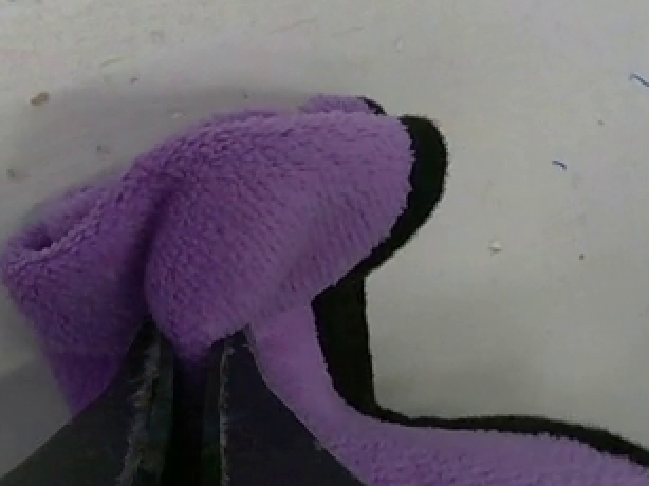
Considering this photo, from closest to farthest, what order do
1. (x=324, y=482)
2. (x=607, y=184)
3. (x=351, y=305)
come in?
(x=324, y=482) < (x=351, y=305) < (x=607, y=184)

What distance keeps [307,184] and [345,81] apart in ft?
0.215

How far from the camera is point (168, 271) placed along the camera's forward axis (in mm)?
129

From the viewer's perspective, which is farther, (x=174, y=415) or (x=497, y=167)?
(x=497, y=167)

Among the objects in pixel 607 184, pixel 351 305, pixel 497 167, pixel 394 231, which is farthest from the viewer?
pixel 607 184

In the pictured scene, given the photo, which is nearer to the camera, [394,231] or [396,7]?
[394,231]

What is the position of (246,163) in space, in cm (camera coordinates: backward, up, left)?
(-13.1, 1.3, 1.3)

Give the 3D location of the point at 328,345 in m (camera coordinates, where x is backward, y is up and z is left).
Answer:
(-0.185, -0.022, -0.001)

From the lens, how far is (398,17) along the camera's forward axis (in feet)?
0.652

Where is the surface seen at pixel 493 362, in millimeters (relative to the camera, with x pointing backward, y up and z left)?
(-225, -31, -44)

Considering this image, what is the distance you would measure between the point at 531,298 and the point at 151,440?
0.518 ft

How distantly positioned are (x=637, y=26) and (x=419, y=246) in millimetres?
98

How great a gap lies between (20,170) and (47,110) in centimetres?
1.3

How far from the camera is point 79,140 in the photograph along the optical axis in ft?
0.530

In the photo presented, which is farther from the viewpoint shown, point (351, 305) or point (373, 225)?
point (351, 305)

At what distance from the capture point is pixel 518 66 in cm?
22.0

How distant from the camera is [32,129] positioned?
15.7 centimetres

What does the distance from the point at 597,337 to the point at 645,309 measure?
0.070ft

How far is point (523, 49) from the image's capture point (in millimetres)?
220

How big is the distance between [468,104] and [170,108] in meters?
0.081

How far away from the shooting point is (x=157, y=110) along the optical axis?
16.9 centimetres

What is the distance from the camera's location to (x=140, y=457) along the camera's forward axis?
0.279 feet

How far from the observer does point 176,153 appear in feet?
0.432
